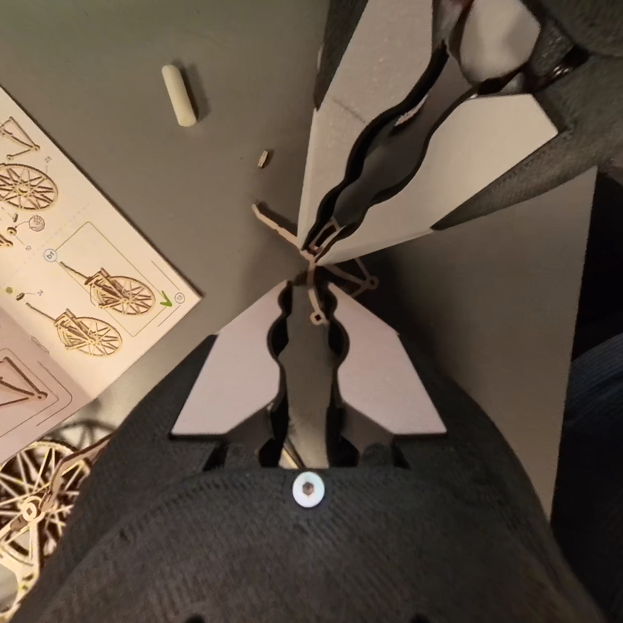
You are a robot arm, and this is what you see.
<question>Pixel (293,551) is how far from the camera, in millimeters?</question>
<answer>43mm</answer>
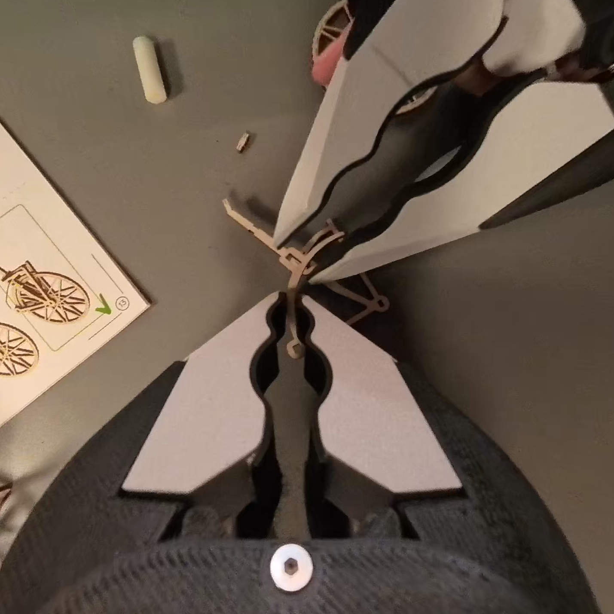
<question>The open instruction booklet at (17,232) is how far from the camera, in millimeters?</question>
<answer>158mm</answer>
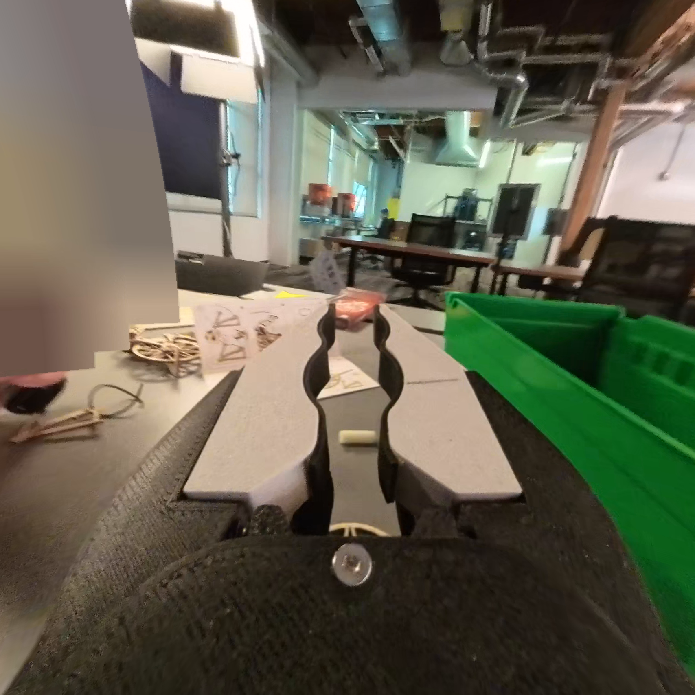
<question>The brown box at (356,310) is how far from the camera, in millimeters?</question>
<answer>586mm</answer>
